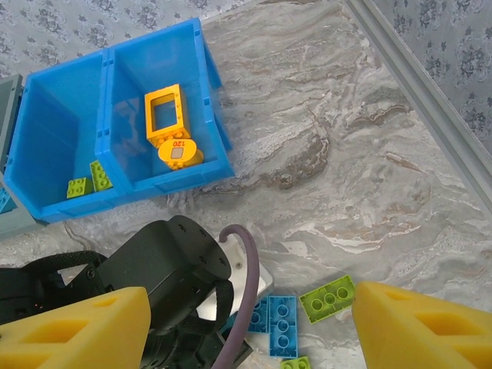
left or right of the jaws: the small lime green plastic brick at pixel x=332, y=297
Right.

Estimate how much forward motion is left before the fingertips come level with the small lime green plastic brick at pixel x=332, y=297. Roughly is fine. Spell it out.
Eighteen centimetres.

